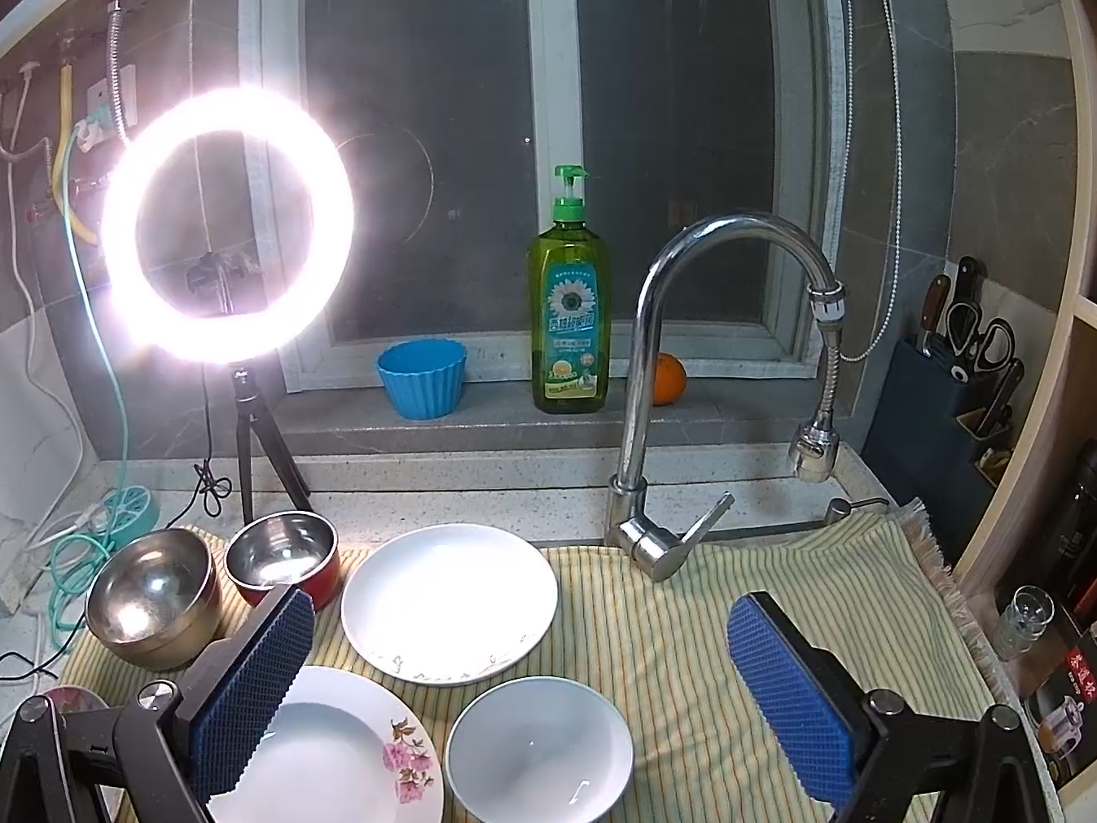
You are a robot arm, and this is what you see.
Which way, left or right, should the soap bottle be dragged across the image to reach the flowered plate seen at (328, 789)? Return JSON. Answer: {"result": "left"}
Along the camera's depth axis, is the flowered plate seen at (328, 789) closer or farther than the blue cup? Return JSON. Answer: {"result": "closer"}
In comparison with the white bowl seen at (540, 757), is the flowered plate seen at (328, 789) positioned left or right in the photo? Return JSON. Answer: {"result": "left"}
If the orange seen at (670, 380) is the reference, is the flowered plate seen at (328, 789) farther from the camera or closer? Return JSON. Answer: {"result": "closer"}
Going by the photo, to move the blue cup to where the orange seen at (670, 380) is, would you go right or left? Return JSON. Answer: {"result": "right"}
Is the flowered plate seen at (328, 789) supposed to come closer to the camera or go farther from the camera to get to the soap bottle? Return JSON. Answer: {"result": "farther"}
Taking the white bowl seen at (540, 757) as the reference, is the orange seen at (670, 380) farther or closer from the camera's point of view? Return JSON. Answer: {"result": "farther"}
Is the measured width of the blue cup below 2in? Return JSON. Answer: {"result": false}
